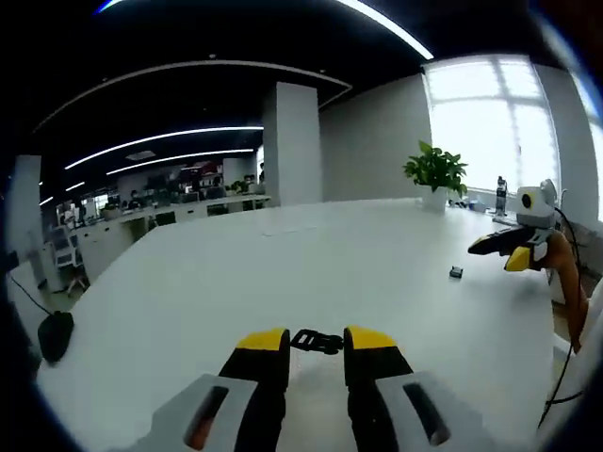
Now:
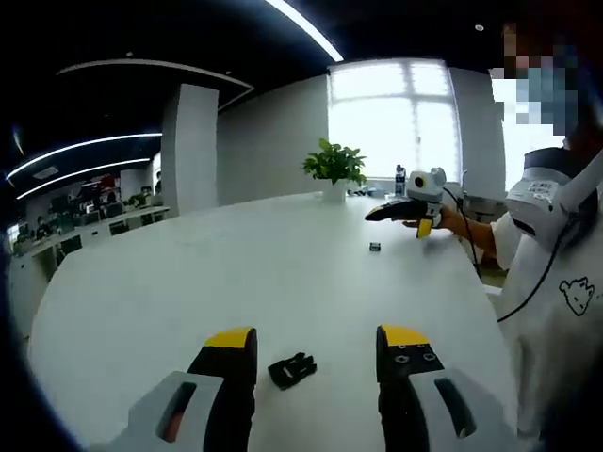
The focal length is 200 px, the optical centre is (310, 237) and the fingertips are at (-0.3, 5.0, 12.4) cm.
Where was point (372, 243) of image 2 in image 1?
[454, 267]
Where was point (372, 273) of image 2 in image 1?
[445, 301]
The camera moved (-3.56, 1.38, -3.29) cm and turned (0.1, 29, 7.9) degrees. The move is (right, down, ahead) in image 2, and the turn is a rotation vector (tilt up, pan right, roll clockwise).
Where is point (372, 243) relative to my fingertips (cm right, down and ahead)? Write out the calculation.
In image 1: (454, 267)
Lens distortion: too large to triangulate
Depth by eye ≈ 35.4 cm
Right of the camera ≈ 11.3 cm
Down from the camera ≈ 1.1 cm
From the fingertips = (right, down, depth) - fingertips = (11.3, 1.1, 35.4) - (-0.3, 5.0, 12.4) = (11.6, -3.9, 23.0) cm
If I closed now, would that point be between the fingertips? no
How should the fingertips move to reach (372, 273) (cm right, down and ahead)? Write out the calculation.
In image 1: (445, 301)
Lens distortion: too large to triangulate
Depth by eye ≈ 25.7 cm
Right of the camera ≈ 8.3 cm
Down from the camera ≈ 4.8 cm
From the fingertips = (right, down, depth) - fingertips = (8.3, 4.8, 25.7) - (-0.3, 5.0, 12.4) = (8.6, -0.2, 13.3) cm
If I closed now, would that point be between the fingertips? no
